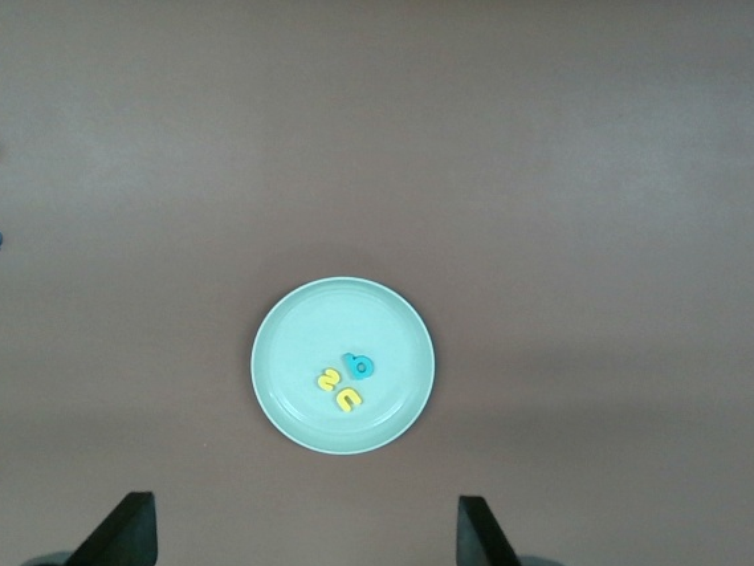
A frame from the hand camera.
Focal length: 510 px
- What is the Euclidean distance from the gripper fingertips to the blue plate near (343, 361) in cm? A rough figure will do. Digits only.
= 41
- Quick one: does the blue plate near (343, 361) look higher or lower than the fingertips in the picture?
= higher
